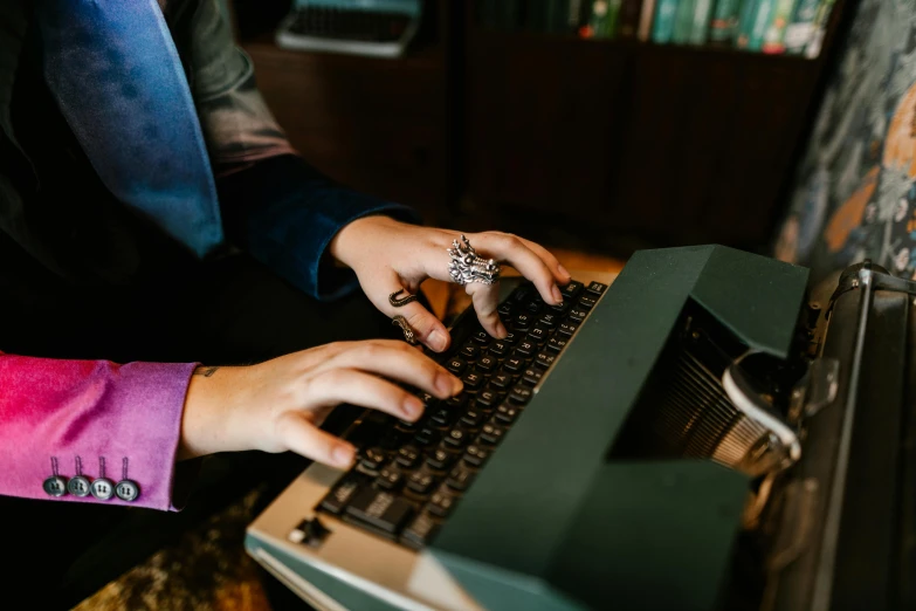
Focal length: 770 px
### What is the length of the row of cuff buttons at (91, 487) at its widest or tallest, whichever is longer? Tell me briefly.
Roughly 6.7 cm.

### the depth at the row of cuff buttons at (91, 487)? Answer in a sentence.
The camera is 53.5 cm from the row of cuff buttons at (91, 487).

### I want to know how far the typewriter keyboard at (460, 424) is from the row of cuff buttons at (91, 487). Tell me briefly.
26.2 cm

